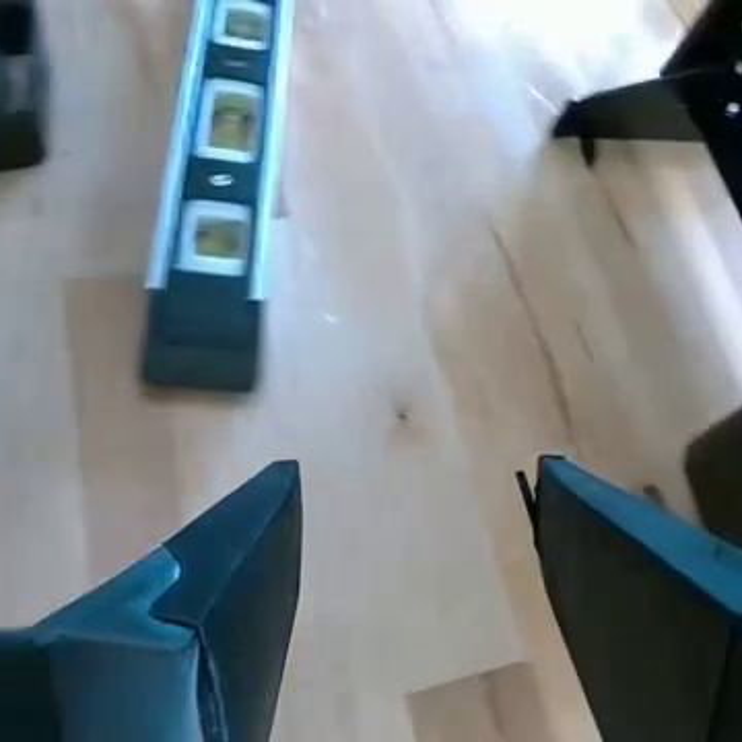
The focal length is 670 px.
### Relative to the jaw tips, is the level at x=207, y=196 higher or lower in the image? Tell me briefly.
The level at x=207, y=196 is higher in the image.

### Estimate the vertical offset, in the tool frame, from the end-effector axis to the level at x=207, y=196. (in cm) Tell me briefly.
Move 3 centimetres up.

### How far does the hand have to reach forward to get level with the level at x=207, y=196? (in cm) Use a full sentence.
The along-axis distance from the fingertips to the level at x=207, y=196 works out to 16 centimetres.

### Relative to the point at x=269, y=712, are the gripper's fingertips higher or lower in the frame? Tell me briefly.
In the frame, the gripper's fingertips appear higher than the point at x=269, y=712.

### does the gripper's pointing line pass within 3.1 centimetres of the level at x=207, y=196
no

